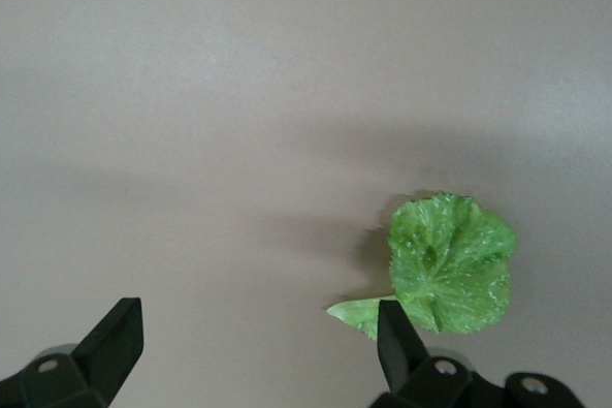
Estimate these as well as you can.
[INFO] fingertips to the crinkled green leaf near (452, 246) along approach axis (inches): 6.8
[INFO] side offset the crinkled green leaf near (452, 246) (inches; count right as positive): 6.0
